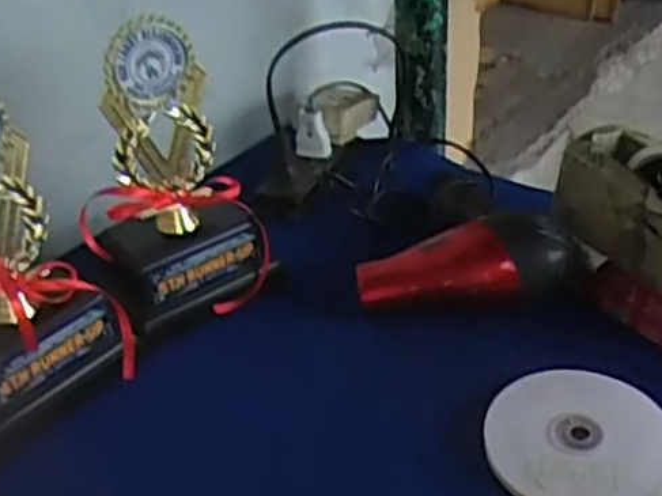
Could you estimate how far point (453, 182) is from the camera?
0.678m

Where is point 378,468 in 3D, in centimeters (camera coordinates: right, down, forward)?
(2.6, 12.2, 47.8)

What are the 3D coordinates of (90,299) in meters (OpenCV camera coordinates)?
(-0.148, 0.032, 0.544)

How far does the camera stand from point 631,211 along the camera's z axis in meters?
0.553

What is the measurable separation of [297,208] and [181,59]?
19.6 cm

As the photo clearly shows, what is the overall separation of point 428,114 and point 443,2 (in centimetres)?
10.4

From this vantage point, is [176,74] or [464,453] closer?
[464,453]

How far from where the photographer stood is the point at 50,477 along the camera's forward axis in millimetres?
492

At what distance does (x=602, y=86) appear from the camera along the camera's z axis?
1.846m

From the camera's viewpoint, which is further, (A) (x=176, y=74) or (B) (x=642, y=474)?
(A) (x=176, y=74)

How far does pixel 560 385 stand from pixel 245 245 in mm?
234

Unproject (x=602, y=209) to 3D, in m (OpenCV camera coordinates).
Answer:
(0.181, -0.025, 0.569)

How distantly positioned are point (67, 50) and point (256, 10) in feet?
0.607

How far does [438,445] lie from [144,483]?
0.165 meters

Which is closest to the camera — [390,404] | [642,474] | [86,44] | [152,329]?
[642,474]

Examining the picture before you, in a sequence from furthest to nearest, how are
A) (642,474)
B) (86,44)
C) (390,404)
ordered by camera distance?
(86,44)
(390,404)
(642,474)

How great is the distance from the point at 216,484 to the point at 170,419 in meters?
0.058

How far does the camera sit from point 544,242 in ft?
1.862

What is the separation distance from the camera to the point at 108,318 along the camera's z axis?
0.557m

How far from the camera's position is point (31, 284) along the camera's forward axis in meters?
0.532

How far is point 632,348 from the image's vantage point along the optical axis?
55.3 cm

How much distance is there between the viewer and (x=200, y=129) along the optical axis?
0.580 meters

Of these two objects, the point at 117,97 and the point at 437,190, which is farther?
the point at 437,190
